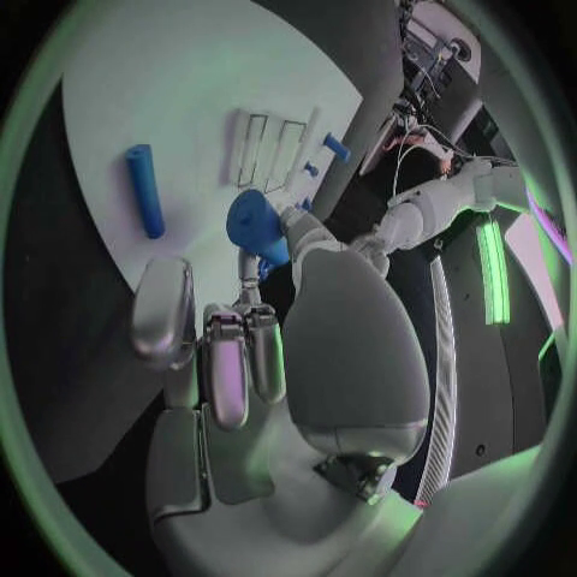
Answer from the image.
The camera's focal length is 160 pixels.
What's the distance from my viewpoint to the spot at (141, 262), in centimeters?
10.0 centimeters
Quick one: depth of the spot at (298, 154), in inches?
7.5 inches
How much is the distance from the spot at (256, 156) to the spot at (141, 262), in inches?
4.9 inches
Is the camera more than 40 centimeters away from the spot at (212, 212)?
no
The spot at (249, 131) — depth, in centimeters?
10.1 centimeters
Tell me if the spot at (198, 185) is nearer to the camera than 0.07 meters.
no
